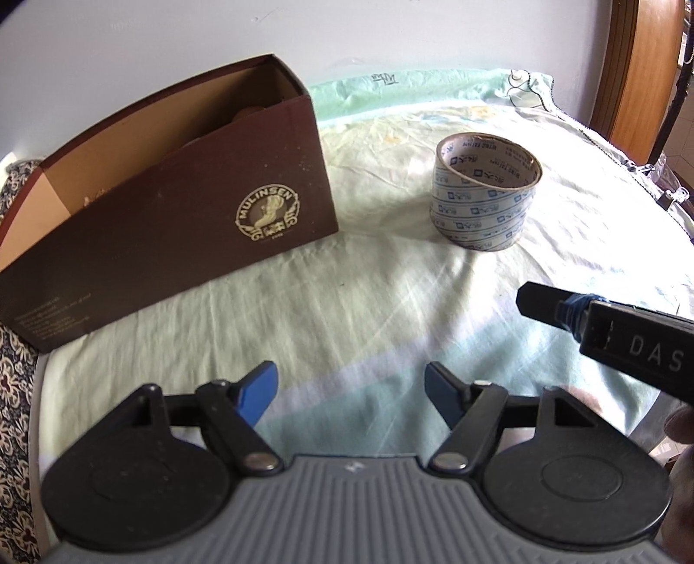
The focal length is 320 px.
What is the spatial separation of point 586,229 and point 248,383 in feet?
0.958

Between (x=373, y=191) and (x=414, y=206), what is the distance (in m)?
0.039

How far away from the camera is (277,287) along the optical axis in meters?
0.221

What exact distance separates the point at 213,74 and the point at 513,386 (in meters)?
0.385

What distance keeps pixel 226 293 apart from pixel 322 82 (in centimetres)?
29.8

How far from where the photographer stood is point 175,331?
0.205 meters

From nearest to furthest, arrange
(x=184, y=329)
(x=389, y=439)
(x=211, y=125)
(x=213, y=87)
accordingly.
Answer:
(x=389, y=439), (x=184, y=329), (x=213, y=87), (x=211, y=125)

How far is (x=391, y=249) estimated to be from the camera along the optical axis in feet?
0.765

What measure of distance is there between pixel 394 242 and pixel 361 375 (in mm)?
105

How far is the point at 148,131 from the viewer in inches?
10.80

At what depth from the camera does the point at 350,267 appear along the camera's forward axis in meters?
0.227

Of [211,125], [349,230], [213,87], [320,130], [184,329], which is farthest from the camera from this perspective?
[320,130]

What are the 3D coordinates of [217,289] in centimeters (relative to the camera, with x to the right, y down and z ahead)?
(-10.3, 0.1, 22.5)

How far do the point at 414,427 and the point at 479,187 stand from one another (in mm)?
148

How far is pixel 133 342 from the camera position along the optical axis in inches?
7.92

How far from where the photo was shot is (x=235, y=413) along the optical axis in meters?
0.077

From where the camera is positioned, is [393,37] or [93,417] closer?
[93,417]

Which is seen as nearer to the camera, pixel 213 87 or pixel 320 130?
pixel 213 87

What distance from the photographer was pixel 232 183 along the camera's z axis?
168 millimetres

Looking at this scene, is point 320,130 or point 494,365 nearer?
point 494,365

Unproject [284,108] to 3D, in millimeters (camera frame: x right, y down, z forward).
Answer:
(-39, -96, 151)

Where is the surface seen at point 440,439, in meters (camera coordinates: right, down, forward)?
(0.043, 0.079, 0.152)

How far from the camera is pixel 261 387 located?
113 millimetres
